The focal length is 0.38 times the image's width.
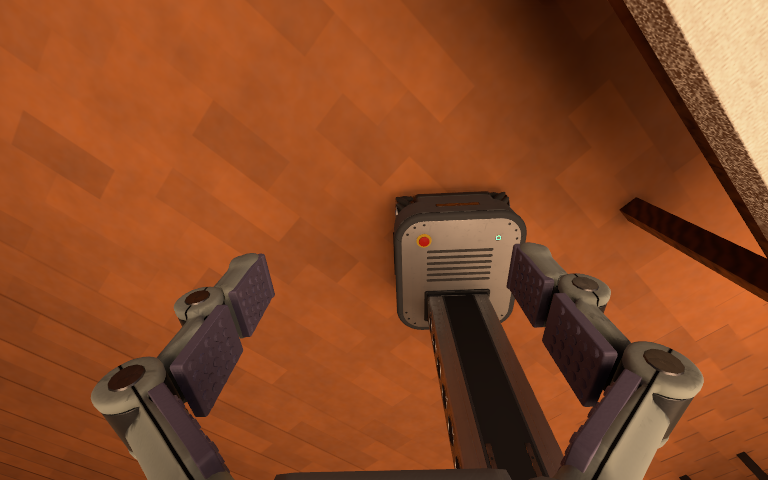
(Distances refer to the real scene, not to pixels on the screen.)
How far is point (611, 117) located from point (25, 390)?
3019mm

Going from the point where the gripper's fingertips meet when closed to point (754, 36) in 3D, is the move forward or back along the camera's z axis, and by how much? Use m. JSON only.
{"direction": "forward", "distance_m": 0.171}

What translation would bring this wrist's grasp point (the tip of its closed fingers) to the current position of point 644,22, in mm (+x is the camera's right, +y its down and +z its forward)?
(280, -249, 197)

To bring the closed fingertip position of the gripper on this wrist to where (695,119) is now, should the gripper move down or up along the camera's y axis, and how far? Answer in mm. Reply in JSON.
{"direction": "up", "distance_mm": 164}

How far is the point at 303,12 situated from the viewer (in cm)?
90.6

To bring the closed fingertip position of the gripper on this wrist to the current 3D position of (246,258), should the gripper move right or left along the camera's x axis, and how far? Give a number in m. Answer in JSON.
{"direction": "left", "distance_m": 0.059}

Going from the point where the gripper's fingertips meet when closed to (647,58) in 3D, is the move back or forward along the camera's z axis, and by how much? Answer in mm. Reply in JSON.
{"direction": "forward", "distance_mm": 268}

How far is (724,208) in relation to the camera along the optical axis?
1188 mm

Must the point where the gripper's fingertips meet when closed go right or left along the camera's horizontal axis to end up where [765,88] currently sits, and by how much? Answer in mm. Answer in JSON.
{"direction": "right", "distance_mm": 406}

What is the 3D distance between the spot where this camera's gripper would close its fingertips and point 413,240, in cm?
83.7

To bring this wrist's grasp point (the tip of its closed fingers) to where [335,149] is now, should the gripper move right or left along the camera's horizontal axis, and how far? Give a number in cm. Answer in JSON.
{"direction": "left", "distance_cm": 17.2}

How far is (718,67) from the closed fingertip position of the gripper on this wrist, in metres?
0.44

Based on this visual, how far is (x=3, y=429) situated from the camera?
1.83 m

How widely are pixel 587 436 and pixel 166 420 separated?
0.293ft

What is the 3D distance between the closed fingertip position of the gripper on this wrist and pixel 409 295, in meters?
0.95

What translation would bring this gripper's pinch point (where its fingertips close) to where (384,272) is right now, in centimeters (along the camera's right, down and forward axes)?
(0.0, 12.5, 118.4)

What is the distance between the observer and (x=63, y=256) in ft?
4.22

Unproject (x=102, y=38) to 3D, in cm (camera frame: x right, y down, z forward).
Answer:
(-84.7, -60.6, 93.5)

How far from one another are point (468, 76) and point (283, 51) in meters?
0.58

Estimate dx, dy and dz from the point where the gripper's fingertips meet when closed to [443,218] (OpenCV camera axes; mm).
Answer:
(177, -78, 798)
